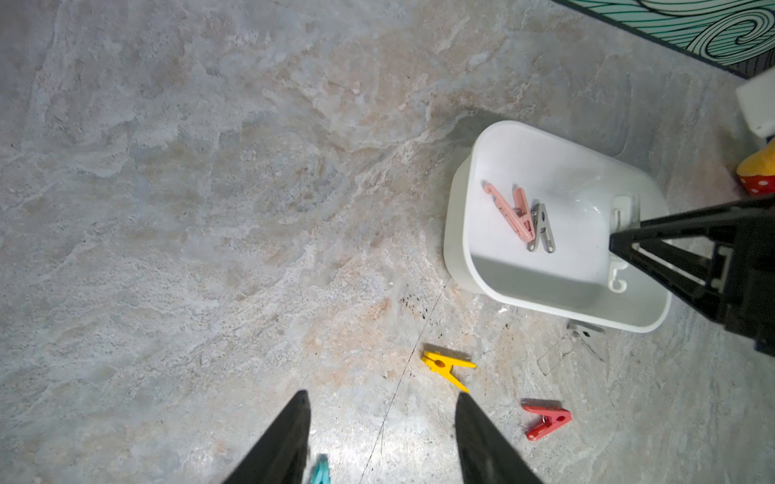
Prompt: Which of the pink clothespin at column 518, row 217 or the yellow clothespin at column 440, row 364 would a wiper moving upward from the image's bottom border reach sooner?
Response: The yellow clothespin

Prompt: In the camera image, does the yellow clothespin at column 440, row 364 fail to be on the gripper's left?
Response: Yes

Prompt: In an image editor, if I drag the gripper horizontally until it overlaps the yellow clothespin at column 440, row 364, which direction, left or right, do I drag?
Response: Right

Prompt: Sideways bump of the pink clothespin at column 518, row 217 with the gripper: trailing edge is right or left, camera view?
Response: Left

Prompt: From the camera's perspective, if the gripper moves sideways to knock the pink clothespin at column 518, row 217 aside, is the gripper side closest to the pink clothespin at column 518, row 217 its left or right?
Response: Right

